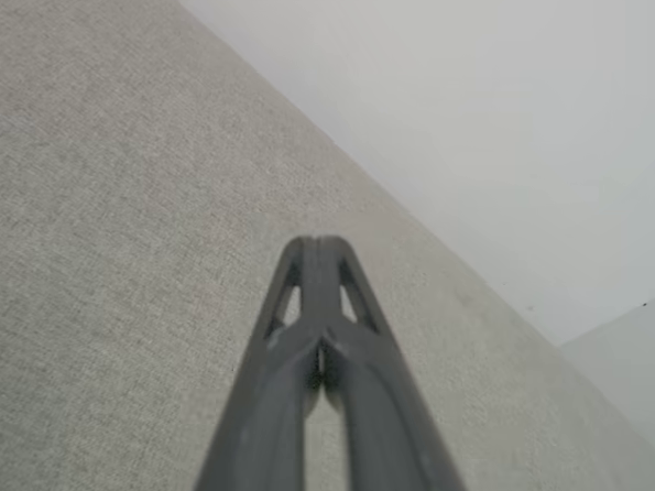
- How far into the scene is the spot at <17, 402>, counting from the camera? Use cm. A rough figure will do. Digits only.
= 17
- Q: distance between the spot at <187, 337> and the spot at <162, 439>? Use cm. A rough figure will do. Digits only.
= 4
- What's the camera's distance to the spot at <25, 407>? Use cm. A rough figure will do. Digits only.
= 17
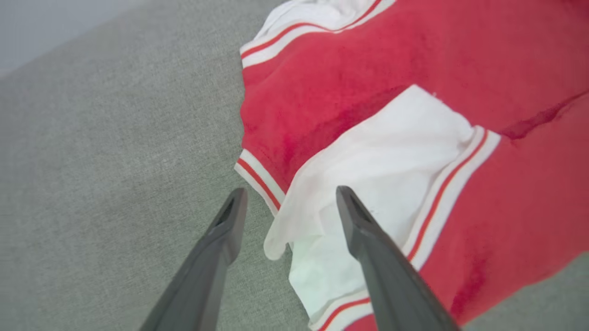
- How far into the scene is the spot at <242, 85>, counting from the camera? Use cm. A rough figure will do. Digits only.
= 19
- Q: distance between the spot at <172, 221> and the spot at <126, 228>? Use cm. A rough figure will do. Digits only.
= 4
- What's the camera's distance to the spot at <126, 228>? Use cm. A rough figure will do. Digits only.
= 18
